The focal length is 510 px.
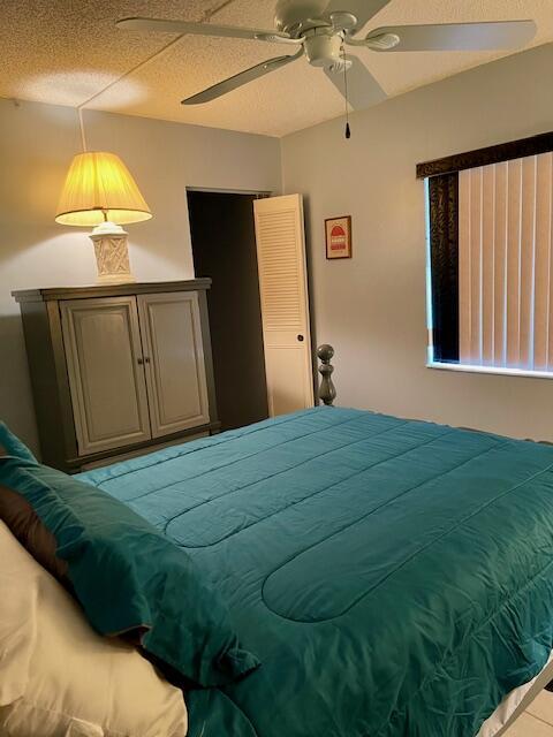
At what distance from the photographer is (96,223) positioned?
3178 millimetres

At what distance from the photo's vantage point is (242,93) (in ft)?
10.6

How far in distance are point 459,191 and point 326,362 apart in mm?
1462

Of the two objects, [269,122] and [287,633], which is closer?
[287,633]

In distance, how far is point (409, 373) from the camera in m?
3.73

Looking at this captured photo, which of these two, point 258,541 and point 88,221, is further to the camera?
point 88,221

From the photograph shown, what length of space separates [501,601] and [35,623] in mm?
1034

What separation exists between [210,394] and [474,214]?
2.01 m

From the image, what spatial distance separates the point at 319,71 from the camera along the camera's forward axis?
2.93 meters

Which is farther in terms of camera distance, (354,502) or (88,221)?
(88,221)

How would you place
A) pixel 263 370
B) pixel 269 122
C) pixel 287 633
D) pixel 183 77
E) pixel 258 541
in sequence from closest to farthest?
1. pixel 287 633
2. pixel 258 541
3. pixel 183 77
4. pixel 269 122
5. pixel 263 370

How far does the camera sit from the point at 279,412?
454cm

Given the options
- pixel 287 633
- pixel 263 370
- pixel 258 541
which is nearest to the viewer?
pixel 287 633

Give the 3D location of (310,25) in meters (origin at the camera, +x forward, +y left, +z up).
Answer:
(1.66, -0.11, 1.10)

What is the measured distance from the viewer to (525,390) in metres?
3.12

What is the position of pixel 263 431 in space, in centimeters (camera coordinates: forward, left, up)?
(240, 6, -29)

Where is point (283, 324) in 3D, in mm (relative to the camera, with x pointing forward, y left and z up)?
(4324, -63, 373)

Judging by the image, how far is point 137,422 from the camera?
2.98 metres

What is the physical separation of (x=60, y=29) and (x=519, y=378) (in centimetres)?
301

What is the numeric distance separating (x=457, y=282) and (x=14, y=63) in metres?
2.80

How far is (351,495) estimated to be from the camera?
162 cm

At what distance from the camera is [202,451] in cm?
216

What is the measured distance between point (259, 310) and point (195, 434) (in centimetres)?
185
